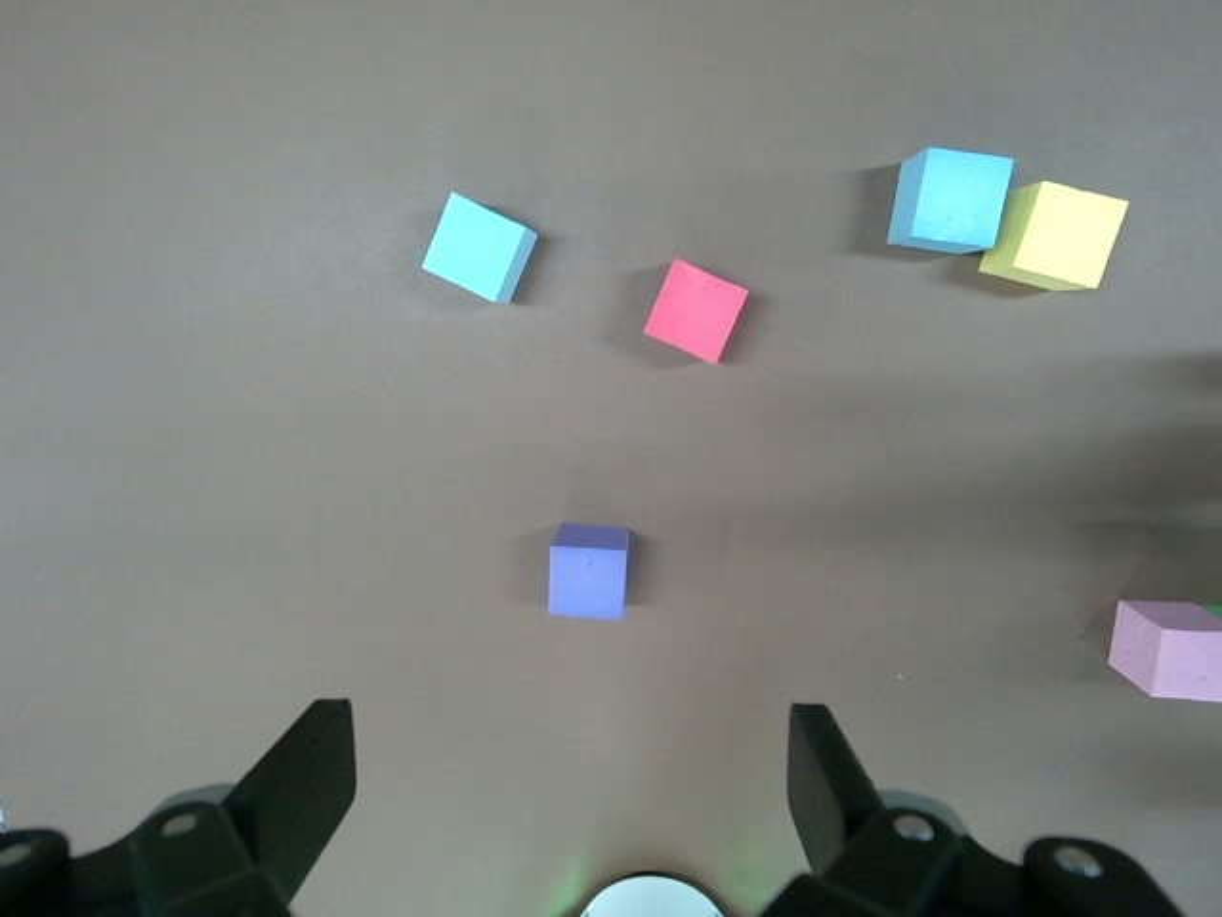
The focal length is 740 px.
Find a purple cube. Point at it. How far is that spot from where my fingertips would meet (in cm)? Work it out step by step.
Where the fingertips would meet: at (570, 746), depth: about 16.4 cm
Purple cube: at (587, 570), depth: about 58.9 cm
Ahead = object depth - fingertip depth = 58.9 - 16.4 = 42.5 cm
Right of the fingertips: about -1.3 cm
Down from the fingertips: about 2.0 cm
Straight-line distance = sqrt(ahead^2 + right^2 + down^2) = sqrt(42.5^2 + (-1.3)^2 + 2.0^2) = 42.6 cm
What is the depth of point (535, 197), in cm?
58.9
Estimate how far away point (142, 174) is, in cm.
60.2
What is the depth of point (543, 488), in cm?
63.8
